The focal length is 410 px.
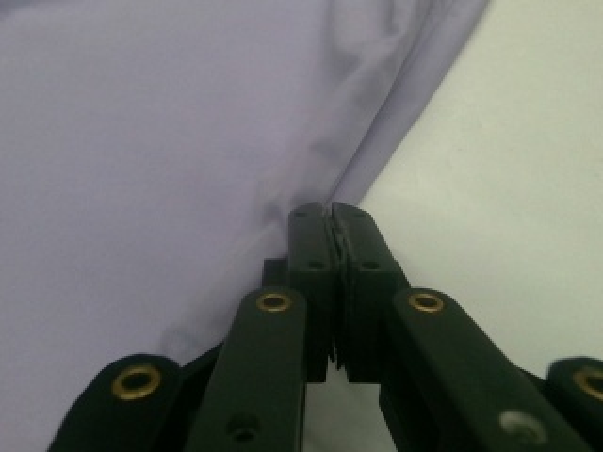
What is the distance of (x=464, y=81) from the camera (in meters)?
0.156

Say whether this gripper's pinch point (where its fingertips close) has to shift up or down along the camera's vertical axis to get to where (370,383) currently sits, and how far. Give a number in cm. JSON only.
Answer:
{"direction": "down", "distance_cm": 2.3}

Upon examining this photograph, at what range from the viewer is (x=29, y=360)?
104mm

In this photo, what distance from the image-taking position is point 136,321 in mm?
92

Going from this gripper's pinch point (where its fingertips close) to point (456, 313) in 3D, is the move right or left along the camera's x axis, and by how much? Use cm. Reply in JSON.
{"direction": "right", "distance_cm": 1.9}

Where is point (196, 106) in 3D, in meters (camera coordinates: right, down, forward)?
(-0.039, -0.044, 0.150)

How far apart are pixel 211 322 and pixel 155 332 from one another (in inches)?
0.50

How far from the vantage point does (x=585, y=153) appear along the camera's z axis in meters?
0.137

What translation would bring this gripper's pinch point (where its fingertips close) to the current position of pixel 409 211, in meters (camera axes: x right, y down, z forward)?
(0.026, -0.011, 0.012)

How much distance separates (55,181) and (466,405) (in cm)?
13.5

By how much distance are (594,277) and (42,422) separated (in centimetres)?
14.8

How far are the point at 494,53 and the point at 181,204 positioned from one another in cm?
13.8

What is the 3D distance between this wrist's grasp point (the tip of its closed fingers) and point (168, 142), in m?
0.066

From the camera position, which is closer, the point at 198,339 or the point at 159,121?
the point at 198,339

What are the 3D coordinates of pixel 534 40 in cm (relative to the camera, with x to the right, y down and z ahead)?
(9.6, -7.7, 17.0)

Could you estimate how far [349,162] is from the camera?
0.120m

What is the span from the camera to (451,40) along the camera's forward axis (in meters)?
0.167

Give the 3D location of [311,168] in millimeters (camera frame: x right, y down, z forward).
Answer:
(3, -16, 115)

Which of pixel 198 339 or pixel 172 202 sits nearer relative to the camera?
pixel 198 339

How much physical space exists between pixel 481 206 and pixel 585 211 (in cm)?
3.1

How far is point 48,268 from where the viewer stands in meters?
0.117

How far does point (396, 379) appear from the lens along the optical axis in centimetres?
6.9

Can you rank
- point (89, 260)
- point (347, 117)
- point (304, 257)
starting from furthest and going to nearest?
point (347, 117) → point (89, 260) → point (304, 257)

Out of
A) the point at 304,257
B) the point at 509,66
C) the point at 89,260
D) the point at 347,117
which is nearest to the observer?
the point at 304,257

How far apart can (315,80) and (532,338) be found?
104 mm

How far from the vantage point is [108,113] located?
0.487 feet

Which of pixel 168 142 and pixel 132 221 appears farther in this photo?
pixel 168 142
